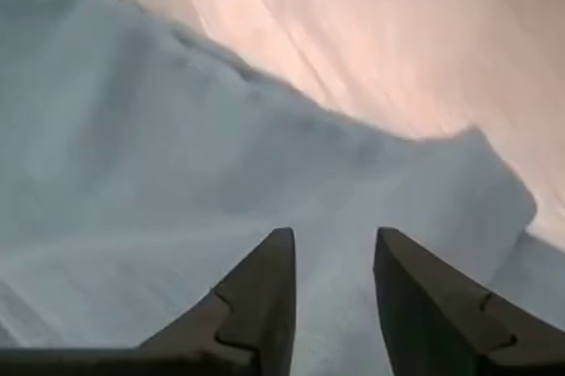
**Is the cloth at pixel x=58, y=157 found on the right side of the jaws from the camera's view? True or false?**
false

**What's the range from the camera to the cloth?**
29.8 cm, roughly.

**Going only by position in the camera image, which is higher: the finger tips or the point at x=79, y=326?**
In the camera image, the finger tips appear higher than the point at x=79, y=326.

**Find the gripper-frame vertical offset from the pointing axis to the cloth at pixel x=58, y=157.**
It's 4.3 cm down in the gripper's frame.

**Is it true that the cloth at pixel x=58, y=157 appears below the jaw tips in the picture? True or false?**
False.

